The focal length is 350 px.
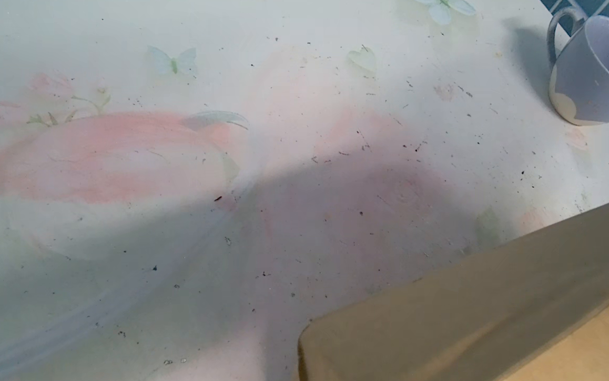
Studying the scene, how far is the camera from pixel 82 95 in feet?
1.051

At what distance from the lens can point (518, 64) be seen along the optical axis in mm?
488

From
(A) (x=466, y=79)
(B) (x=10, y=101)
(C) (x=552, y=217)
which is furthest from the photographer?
(A) (x=466, y=79)

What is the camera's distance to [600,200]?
0.398 m

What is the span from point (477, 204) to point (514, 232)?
0.048m

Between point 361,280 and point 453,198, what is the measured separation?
5.43 inches

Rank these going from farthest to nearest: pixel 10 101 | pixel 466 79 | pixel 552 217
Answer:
pixel 466 79, pixel 552 217, pixel 10 101

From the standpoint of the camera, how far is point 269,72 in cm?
37.7

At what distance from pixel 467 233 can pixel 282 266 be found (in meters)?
0.187

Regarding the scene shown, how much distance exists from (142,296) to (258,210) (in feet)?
0.337

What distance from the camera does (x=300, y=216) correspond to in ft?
0.999

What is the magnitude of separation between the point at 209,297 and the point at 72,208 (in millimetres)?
113

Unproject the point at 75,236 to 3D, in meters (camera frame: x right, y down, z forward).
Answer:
(-0.157, 0.032, 0.263)

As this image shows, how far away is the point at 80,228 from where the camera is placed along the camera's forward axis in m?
0.266

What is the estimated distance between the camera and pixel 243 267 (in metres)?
0.274

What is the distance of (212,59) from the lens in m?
0.369

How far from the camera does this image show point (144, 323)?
0.242m

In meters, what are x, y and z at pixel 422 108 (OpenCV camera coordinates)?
(0.134, -0.084, 0.403)

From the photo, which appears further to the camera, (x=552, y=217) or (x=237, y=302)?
(x=552, y=217)

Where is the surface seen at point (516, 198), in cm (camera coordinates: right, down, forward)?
(23.5, 0.9, 36.9)

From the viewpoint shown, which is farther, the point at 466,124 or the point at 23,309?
the point at 466,124

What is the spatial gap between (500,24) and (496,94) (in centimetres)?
14.2
